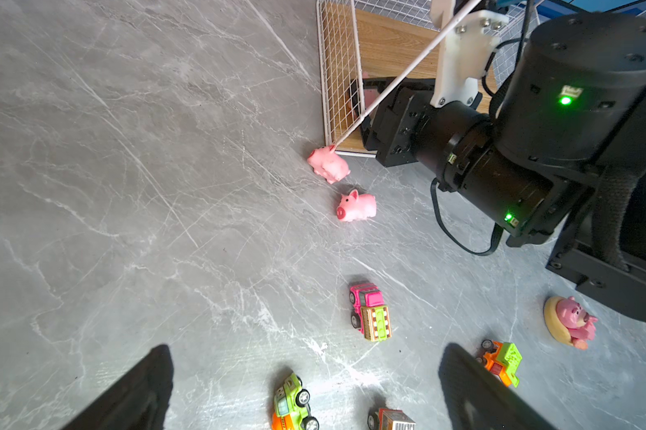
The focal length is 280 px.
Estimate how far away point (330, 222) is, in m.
0.31
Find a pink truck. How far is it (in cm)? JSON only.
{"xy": [369, 316], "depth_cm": 27.2}
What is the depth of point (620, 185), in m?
0.14
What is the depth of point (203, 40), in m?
0.31
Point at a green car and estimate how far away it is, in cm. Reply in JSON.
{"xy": [295, 427], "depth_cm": 23.8}
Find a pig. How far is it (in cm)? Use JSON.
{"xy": [358, 204], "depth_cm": 29.6}
